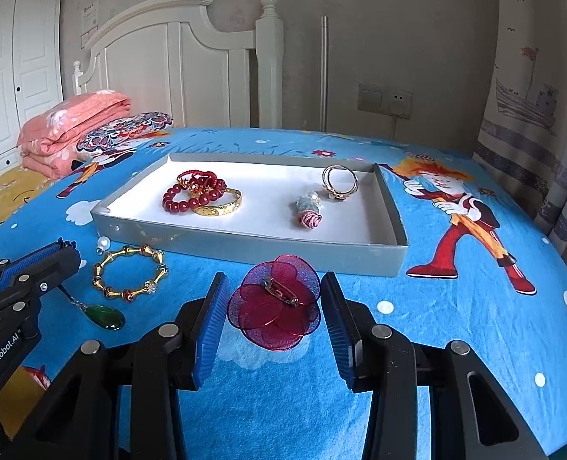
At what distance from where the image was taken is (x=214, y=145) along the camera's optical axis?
481mm

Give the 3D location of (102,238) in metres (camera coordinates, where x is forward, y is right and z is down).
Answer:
(0.222, -0.178, 0.011)

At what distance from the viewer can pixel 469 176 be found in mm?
400

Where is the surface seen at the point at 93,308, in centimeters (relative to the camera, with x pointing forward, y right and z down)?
(15.3, -13.7, 5.9)

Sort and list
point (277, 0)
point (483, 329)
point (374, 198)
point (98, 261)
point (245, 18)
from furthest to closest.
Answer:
point (245, 18)
point (277, 0)
point (374, 198)
point (98, 261)
point (483, 329)

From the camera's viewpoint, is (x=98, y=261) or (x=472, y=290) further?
(x=98, y=261)

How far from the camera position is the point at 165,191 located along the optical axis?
314 millimetres

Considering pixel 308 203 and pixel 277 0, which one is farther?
pixel 277 0

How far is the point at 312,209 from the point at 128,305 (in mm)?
187

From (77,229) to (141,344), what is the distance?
27.8cm

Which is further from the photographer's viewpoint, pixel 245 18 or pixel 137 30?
pixel 137 30

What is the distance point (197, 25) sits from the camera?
0.777 meters

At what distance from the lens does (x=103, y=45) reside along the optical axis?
0.979m

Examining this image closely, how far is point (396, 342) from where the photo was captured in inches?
2.71

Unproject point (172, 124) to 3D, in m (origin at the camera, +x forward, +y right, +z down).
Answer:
(0.865, -0.404, -0.380)

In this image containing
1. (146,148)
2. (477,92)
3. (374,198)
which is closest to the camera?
(374,198)

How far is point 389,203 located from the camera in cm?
25.1

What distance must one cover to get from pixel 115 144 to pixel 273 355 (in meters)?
0.813

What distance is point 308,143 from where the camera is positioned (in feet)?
1.609

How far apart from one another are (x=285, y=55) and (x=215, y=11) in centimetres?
37.1

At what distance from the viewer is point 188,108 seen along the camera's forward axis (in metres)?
0.998

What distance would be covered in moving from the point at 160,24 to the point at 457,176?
4.053 feet

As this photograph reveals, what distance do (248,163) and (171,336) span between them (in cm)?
30.4
